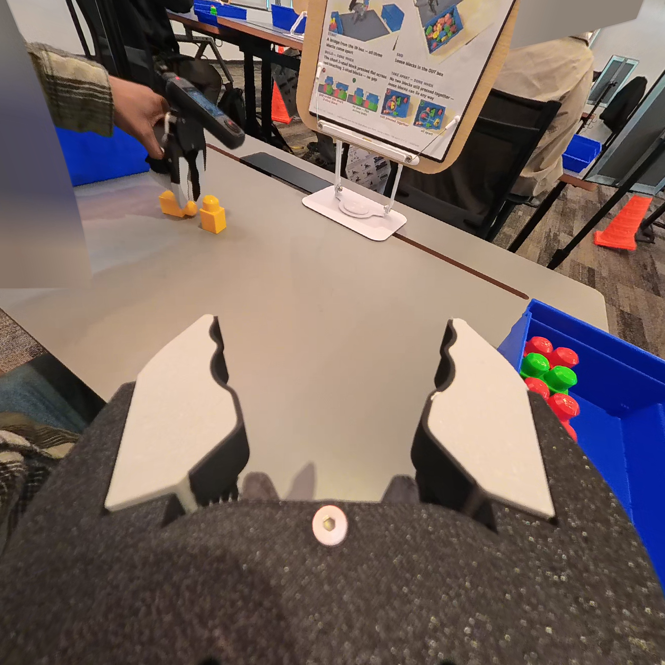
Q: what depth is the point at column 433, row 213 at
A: I'd estimate 123.1 centimeters.
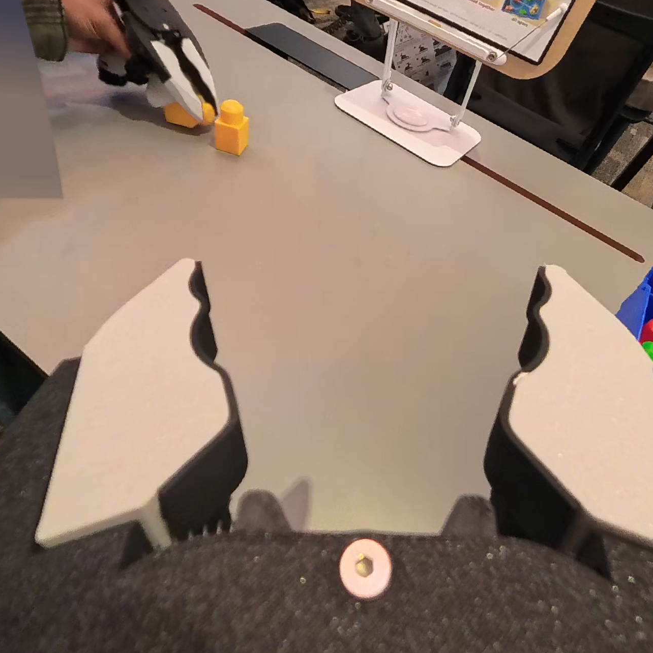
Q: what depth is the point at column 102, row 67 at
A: I'd estimate 50.8 centimeters.
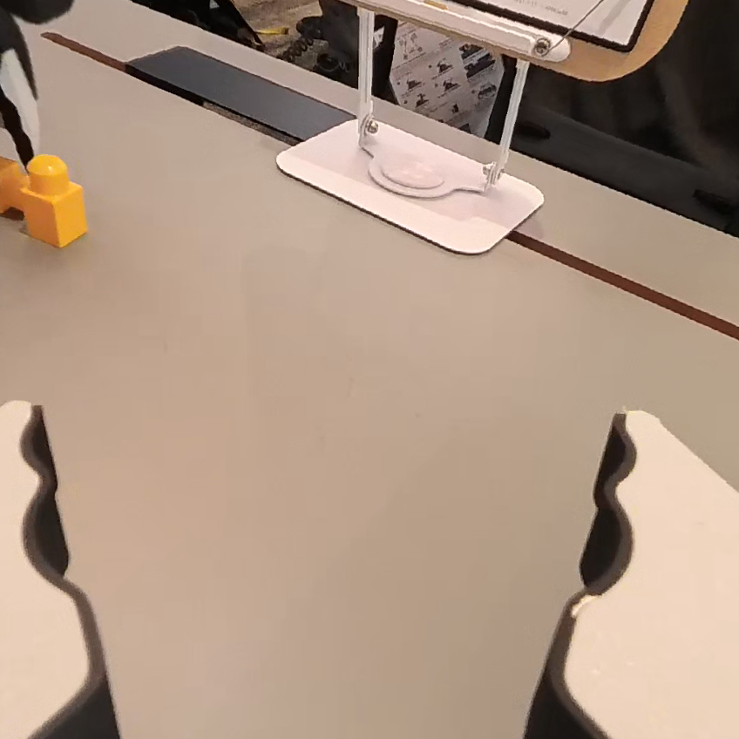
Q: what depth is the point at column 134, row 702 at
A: I'd estimate 28.6 centimeters.
